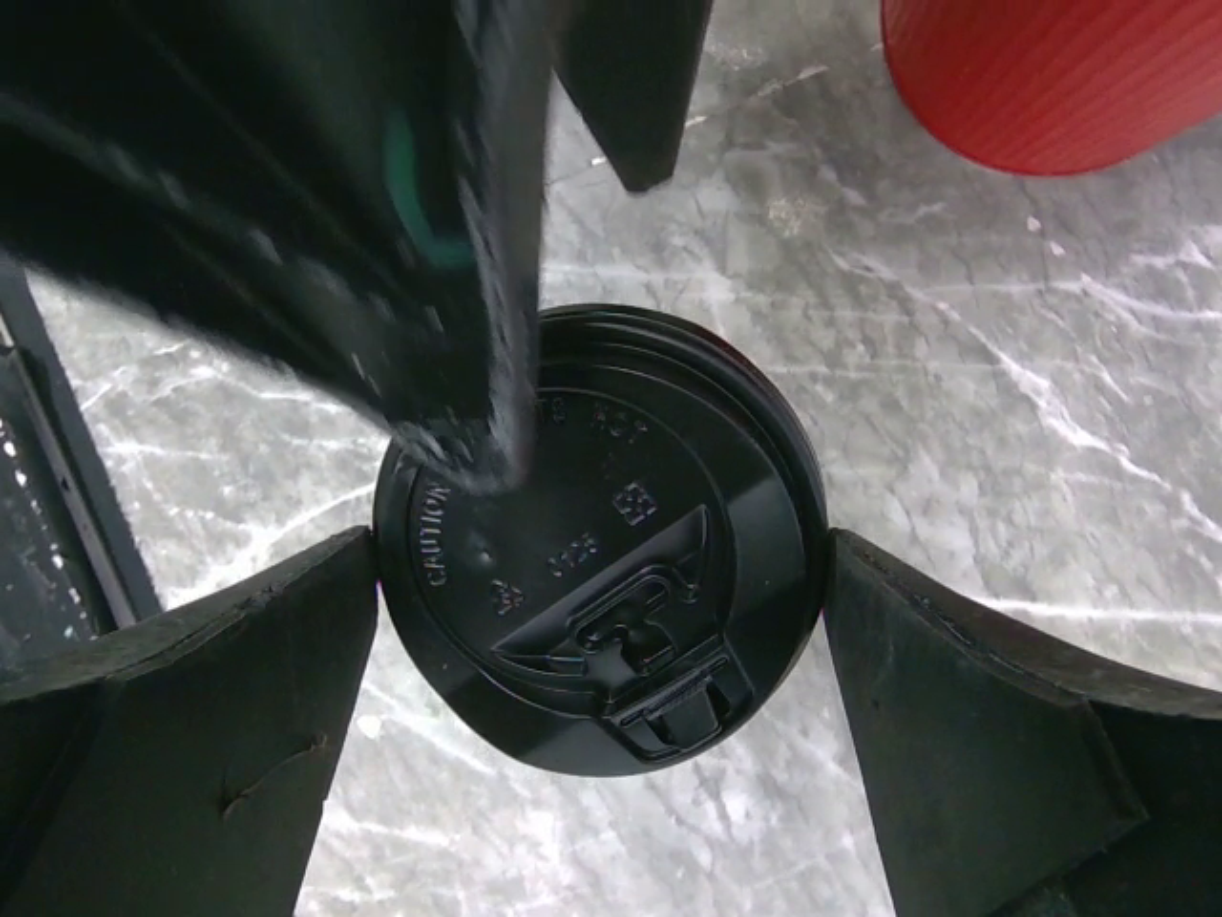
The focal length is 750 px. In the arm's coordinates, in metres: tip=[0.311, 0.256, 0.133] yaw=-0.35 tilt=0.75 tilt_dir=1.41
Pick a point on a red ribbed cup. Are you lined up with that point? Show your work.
Red ribbed cup: at (1033, 86)
Spot straight below the gripper: (598, 547)
Error right in the image ~ 0.094 m
Error up in the image ~ 0.102 m
Image right, in the arm's axes = (cos(yaw), sin(yaw)) = (cos(-0.35), sin(-0.35)) = (0.939, -0.343)
Image up, in the arm's axes = (-sin(yaw), cos(yaw)) = (0.343, 0.939)
Move = error right * image right + error up * image up = 0.094 * (0.939, -0.343) + 0.102 * (0.343, 0.939) = (0.123, 0.064) m
Target = tip + move = (0.311, 0.256) + (0.123, 0.064) = (0.434, 0.320) m
Distance to move = sqrt(0.123**2 + 0.064**2) = 0.139 m
Lined up (within 0.02 m)? 0.139 >= 0.02, so no
